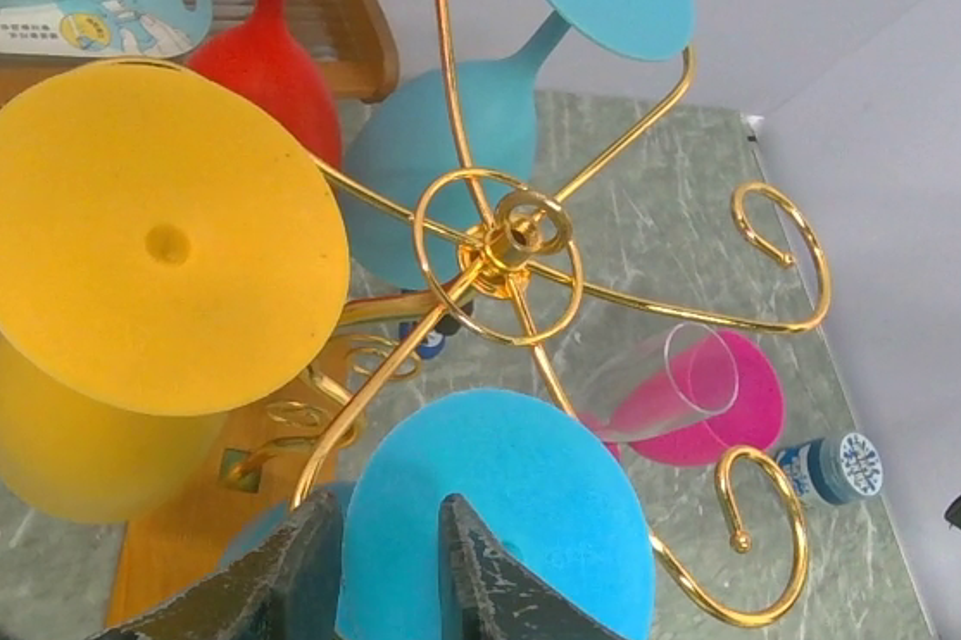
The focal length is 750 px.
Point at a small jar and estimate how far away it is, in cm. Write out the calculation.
Pixel: (830, 466)
Endpoints: (822, 439), (840, 504)
Span in pixels = √((840 - 822)² + (504 - 439)²) = 67 px
Physical span ≈ 6.0 cm
Distance = focal length × physical span / span in pixels = 750 × 6.0 / 67 = 67.2 cm
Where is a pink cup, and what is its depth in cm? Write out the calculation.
Pixel: (758, 416)
Endpoints: (685, 464), (769, 361)
Span in pixels = √((769 - 685)² + (464 - 361)²) = 133 px
Physical span ≈ 9.0 cm
Distance = focal length × physical span / span in pixels = 750 × 9.0 / 133 = 50.8 cm
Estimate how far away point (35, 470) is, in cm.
23.6
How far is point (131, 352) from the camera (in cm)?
14.1
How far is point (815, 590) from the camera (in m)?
0.691
